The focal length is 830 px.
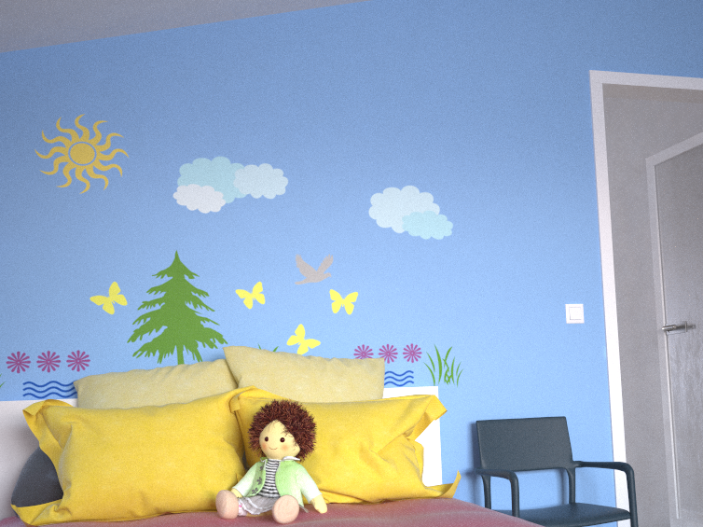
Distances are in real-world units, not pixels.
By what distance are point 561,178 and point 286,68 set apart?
1204 mm

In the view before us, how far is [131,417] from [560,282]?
1.84 m

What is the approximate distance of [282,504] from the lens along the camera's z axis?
2.05m

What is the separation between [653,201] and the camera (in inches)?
181

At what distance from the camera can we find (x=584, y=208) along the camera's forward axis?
344 centimetres

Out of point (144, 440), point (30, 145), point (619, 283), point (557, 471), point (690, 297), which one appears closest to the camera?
point (144, 440)

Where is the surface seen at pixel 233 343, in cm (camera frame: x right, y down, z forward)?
(-43, 29, 304)

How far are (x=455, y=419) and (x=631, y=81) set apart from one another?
166 centimetres

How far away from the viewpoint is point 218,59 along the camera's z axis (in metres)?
3.21

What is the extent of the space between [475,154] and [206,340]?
1.31 m

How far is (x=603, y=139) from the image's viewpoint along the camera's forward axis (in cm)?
350

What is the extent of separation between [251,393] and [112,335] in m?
0.72

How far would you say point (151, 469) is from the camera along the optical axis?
2.23m

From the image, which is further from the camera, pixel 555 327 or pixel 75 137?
pixel 555 327

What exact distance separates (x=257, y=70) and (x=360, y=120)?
433mm

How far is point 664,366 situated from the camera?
4446 millimetres

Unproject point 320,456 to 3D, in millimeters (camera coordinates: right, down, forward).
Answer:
(-89, 547, 2316)

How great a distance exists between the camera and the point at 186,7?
3.06 meters

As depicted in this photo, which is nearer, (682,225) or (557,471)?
(557,471)

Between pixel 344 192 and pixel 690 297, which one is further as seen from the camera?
pixel 690 297

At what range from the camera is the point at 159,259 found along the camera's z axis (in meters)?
3.03

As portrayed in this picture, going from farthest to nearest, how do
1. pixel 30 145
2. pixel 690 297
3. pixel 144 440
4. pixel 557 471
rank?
pixel 690 297
pixel 557 471
pixel 30 145
pixel 144 440

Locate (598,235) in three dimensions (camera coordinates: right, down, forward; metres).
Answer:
(1.03, -0.12, 3.43)
